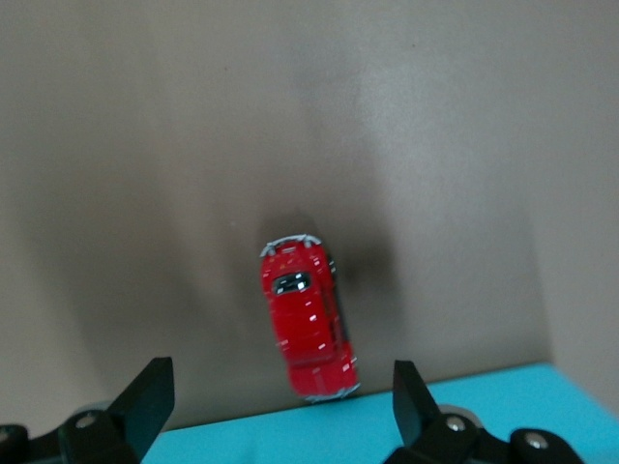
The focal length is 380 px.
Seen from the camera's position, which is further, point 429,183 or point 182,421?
point 182,421

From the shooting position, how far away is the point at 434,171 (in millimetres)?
233

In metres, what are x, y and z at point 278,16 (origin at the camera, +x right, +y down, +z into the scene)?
(-0.021, -0.131, 0.225)

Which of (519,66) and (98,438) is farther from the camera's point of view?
(519,66)

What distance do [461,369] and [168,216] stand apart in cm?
22.8

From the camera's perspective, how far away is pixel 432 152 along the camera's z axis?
0.758ft

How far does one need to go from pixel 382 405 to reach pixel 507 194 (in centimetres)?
15.9

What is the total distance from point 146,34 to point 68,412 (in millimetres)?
291

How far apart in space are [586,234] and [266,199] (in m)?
0.203

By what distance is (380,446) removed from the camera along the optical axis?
215 mm

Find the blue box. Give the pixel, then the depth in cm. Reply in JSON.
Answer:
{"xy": [387, 431], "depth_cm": 22.5}

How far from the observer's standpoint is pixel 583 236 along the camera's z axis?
9.10 inches

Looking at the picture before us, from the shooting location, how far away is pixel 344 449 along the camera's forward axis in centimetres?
22.0

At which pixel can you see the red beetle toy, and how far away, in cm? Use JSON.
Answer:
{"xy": [308, 319], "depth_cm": 22.3}

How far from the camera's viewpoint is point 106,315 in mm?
277

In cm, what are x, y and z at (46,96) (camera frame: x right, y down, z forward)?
(-17.8, -9.3, 25.0)

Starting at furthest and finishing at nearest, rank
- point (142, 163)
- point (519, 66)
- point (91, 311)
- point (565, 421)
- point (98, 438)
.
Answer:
point (91, 311), point (142, 163), point (519, 66), point (565, 421), point (98, 438)

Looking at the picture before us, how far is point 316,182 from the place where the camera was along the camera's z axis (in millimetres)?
242

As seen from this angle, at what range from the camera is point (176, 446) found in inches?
10.37
